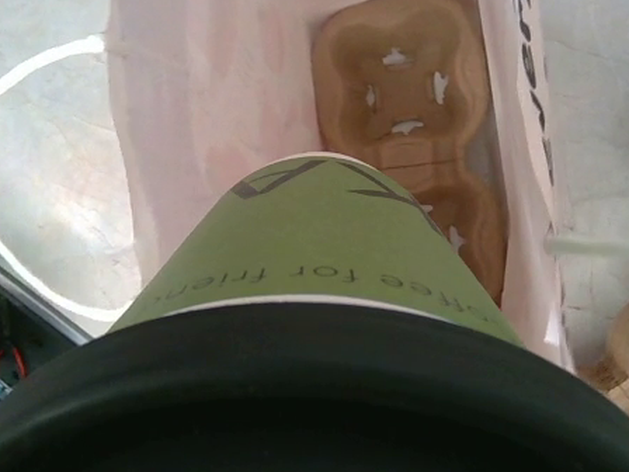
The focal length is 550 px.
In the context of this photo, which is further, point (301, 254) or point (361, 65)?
point (361, 65)

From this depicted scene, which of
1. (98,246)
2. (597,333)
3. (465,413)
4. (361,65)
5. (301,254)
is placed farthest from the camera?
(98,246)

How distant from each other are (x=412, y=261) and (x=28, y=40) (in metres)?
0.516

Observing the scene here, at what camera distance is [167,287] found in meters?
0.075

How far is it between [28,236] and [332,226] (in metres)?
0.478

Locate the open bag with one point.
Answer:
(186,90)

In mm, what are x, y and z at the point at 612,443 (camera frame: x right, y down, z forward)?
(30, 21, 56)

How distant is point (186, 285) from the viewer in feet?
0.239

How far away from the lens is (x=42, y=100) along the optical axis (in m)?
0.480

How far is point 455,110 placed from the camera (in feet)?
1.086

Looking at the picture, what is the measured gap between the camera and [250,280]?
0.224 ft

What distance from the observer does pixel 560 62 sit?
0.377m

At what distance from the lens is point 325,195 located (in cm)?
10.3

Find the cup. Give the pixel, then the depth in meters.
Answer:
[325, 250], 0.077 meters

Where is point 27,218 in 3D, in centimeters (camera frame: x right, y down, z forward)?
(-26.0, -1.6, 48.7)

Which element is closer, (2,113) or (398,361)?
(398,361)

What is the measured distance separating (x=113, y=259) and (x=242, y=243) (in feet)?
1.368

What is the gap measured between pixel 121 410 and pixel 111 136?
453 millimetres

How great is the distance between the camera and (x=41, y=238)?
0.484 m
